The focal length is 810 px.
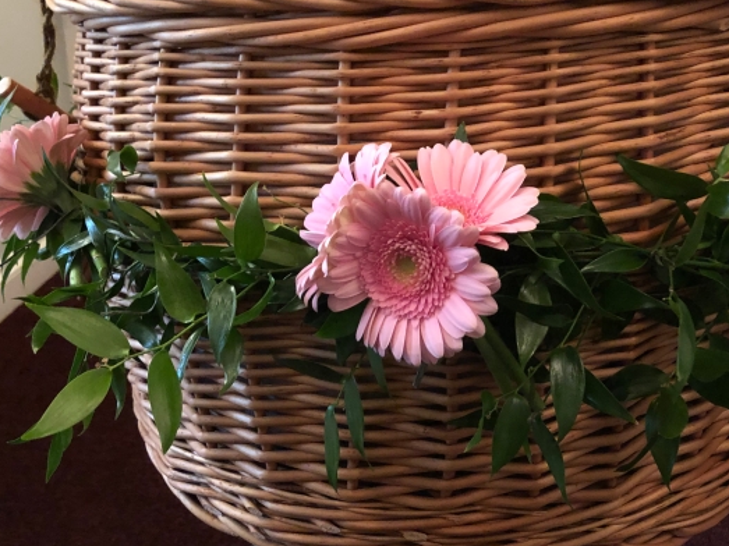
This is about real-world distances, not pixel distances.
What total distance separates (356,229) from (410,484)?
7.0 inches

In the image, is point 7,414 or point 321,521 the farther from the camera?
point 7,414

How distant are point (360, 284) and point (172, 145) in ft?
0.46

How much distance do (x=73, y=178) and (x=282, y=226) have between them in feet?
0.53

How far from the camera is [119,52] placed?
44 cm

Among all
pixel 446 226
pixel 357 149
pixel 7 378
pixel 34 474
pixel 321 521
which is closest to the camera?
pixel 446 226

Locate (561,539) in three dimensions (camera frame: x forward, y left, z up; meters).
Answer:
(0.47, -0.12, -0.16)

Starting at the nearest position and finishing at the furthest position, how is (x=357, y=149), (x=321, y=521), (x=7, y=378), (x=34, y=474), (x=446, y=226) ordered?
(x=446, y=226) < (x=357, y=149) < (x=321, y=521) < (x=34, y=474) < (x=7, y=378)

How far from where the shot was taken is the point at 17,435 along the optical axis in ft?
3.73

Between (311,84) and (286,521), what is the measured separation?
26 cm

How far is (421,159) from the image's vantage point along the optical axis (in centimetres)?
35

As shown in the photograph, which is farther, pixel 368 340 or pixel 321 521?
pixel 321 521

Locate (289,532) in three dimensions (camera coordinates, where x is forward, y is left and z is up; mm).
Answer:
(487, 45, -155)

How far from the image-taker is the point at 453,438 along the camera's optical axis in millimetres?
437

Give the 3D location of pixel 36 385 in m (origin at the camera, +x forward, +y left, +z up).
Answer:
(1.26, 0.50, -0.17)

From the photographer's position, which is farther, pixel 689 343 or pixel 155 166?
pixel 155 166

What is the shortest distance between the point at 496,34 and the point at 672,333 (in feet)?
0.64

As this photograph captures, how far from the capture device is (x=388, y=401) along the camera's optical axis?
1.41 ft

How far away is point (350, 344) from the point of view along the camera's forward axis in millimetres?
395

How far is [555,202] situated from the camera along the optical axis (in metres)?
0.38

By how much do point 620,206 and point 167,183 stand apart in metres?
0.24

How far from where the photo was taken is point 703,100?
1.34 feet

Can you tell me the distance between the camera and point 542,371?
0.42 meters
